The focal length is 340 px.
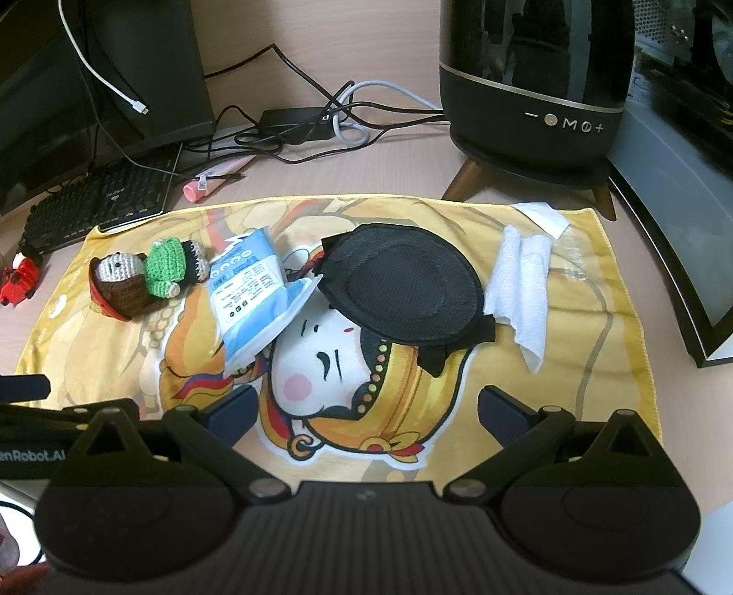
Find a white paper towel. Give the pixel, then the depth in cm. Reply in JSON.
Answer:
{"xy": [522, 293], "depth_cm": 23.4}

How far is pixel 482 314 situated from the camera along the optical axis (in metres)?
0.229

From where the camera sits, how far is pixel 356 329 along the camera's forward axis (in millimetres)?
262

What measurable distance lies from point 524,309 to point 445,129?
14.09 inches

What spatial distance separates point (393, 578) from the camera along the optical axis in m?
0.033

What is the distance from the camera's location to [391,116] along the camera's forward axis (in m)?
0.470

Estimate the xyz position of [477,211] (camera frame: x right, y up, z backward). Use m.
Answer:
(0.118, 0.103, -0.334)

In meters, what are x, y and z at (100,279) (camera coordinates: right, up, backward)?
(-0.245, 0.028, -0.247)

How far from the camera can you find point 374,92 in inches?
17.25

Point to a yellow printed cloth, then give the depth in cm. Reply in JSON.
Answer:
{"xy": [572, 389], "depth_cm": 21.2}

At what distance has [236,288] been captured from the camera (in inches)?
9.54

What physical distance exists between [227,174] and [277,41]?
0.218 meters

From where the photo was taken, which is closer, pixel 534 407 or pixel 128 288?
pixel 534 407

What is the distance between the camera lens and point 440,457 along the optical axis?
199 millimetres

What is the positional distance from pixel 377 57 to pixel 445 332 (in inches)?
16.28

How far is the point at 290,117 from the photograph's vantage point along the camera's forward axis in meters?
0.448

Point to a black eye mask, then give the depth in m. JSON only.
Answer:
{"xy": [403, 288], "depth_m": 0.254}

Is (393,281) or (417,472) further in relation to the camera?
(393,281)

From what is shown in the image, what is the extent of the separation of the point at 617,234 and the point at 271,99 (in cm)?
51.9

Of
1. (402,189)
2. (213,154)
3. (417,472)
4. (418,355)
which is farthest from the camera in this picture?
(213,154)
